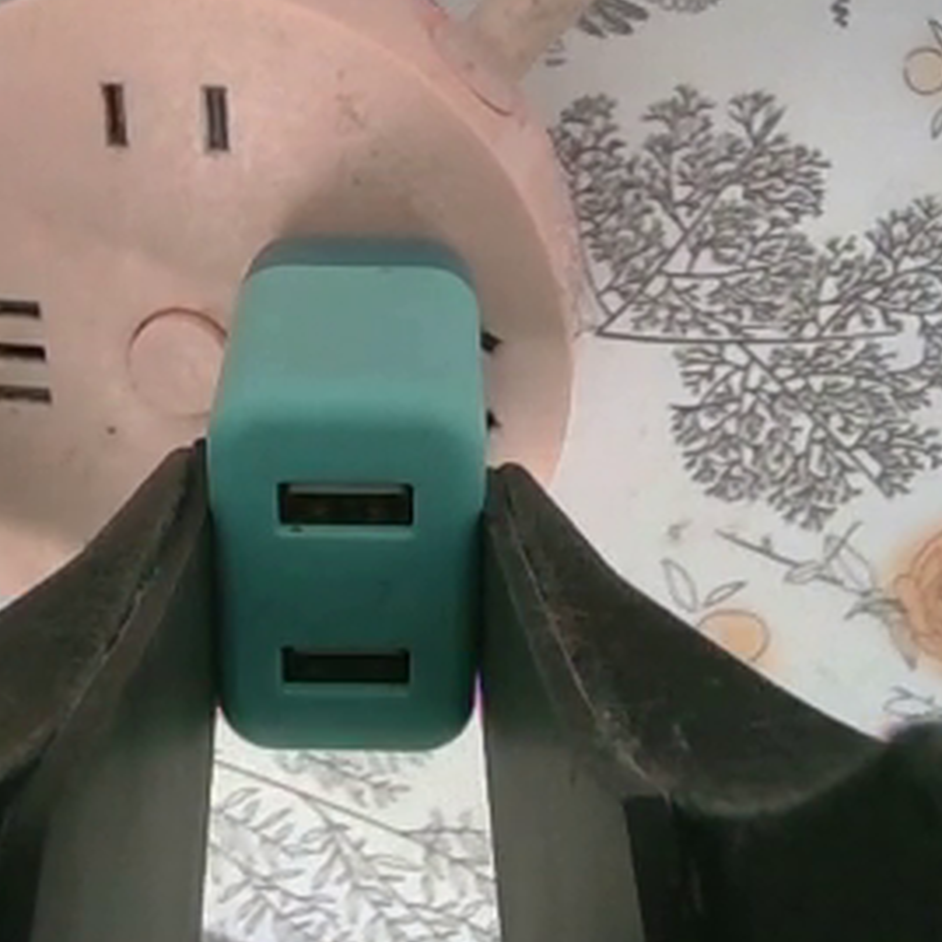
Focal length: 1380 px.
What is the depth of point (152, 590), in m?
0.11
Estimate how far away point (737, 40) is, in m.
0.23
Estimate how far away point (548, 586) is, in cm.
10.5
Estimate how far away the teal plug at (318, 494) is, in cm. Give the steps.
Actual span ≈ 2.6 cm
Edge pixels: (213, 489), (486, 502)
Span in the image = √((486 - 213)² + (502 - 489)²) = 273 px
Distance from the camera = focal length · actual span / span in the image = 1380 · 2.6 / 273 = 13.1 cm
